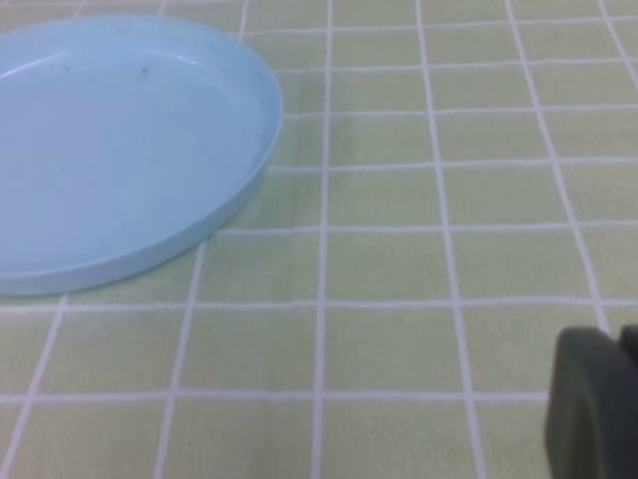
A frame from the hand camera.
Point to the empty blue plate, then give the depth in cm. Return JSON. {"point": [61, 153], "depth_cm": 41}
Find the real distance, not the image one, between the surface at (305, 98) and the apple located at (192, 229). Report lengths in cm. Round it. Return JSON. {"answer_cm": null}
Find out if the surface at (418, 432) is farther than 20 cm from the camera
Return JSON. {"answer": true}
